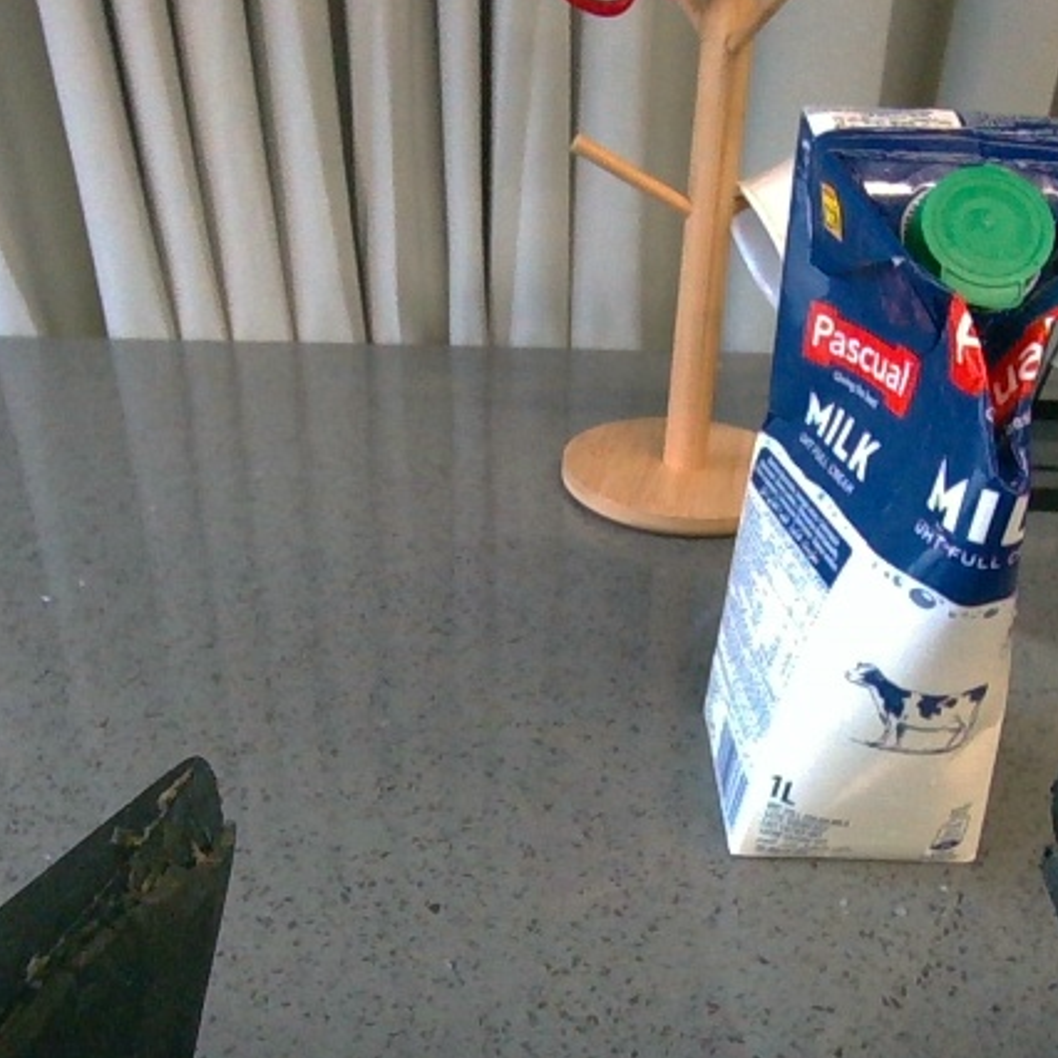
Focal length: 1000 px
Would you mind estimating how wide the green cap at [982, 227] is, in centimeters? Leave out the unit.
3.0
